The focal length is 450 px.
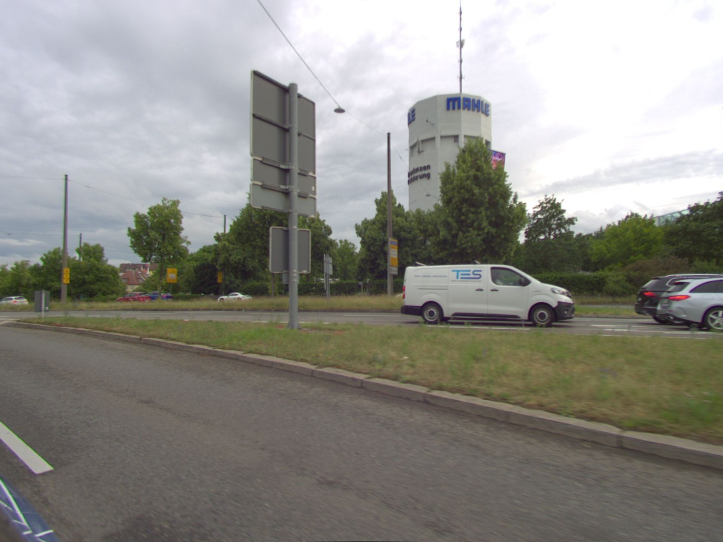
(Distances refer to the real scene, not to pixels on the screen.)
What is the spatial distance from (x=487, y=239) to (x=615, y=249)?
48788 mm

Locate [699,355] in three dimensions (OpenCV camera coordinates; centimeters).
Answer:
(446, 109, 592)

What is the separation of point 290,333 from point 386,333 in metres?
1.99

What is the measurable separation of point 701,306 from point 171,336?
13233mm

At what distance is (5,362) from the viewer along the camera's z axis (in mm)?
8206

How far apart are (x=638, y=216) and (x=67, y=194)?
7445 cm

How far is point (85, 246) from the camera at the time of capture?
7113 cm

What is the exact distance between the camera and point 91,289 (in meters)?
68.6

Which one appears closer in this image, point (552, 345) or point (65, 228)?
point (552, 345)

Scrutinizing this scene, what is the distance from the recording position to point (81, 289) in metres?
69.9

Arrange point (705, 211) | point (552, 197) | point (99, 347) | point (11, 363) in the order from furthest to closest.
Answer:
1. point (705, 211)
2. point (552, 197)
3. point (99, 347)
4. point (11, 363)

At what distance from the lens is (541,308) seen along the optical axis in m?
13.0

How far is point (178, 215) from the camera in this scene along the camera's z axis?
35.9 meters

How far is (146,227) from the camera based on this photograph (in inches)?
1407

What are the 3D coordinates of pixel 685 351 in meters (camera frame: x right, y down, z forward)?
(4.48, 1.08, 6.21)

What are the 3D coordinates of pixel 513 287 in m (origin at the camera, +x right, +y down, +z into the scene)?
(4.50, 0.47, 13.29)

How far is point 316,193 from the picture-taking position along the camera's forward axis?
11191 mm

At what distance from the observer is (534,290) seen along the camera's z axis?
1307cm

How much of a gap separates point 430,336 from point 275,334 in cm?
316

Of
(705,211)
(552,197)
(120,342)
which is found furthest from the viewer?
(705,211)

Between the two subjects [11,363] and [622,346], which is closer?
[622,346]

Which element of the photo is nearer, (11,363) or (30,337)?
(11,363)

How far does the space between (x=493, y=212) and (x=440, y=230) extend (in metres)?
3.35
